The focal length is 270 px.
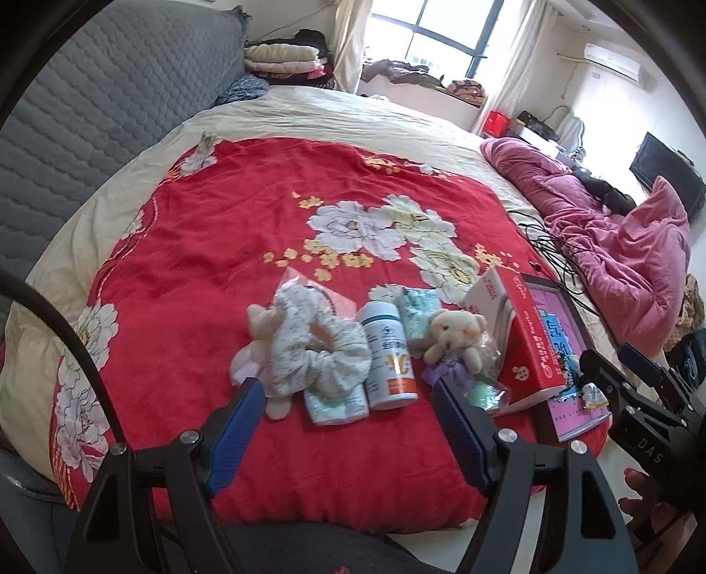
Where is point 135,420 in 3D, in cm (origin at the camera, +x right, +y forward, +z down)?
(-20.5, 18.1, 10.7)

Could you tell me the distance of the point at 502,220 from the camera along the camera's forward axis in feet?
2.027

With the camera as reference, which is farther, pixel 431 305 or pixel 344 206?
pixel 344 206

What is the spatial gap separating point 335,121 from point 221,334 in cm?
92.4

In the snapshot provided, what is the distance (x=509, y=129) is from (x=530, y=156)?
2353 millimetres

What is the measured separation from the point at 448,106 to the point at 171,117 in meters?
2.820

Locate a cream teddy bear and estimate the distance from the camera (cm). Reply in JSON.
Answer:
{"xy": [455, 340], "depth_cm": 26.3}

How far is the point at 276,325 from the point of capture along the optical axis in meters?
0.243

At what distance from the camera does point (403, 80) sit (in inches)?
77.82

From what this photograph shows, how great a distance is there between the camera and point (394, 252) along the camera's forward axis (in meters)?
0.418

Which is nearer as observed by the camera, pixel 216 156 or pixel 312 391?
pixel 312 391

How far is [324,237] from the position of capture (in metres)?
0.405

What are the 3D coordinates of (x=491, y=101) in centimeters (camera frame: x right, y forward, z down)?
(155.6, 201.6, -227.6)

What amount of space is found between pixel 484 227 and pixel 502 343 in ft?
1.254

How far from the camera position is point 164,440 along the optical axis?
7.25 inches

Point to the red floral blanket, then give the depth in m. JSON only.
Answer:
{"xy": [230, 247], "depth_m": 0.343}

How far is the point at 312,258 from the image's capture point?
367 millimetres

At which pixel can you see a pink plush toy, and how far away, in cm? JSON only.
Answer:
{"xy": [260, 322], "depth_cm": 24.4}

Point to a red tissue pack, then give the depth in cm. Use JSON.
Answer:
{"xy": [525, 340], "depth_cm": 25.8}

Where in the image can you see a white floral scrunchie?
(309, 349)

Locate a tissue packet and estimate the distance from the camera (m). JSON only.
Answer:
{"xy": [336, 404], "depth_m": 0.236}

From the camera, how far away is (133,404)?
188mm

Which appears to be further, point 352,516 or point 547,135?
point 547,135
